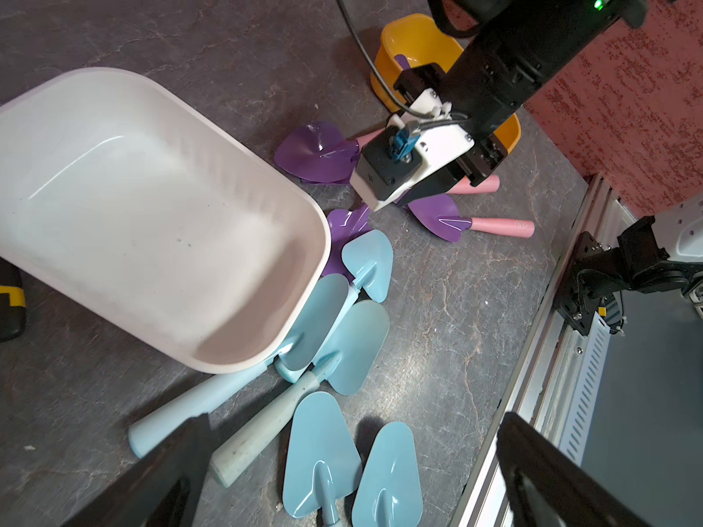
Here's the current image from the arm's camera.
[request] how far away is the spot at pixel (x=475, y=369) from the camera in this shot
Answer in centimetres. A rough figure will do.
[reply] 37
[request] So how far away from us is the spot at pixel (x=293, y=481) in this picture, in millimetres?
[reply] 251
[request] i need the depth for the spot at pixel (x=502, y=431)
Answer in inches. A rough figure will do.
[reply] 4
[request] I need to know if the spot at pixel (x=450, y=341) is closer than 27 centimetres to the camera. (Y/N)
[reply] N.
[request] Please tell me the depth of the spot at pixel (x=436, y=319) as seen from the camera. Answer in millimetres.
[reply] 373
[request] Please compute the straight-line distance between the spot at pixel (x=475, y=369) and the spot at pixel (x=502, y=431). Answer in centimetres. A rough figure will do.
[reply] 31
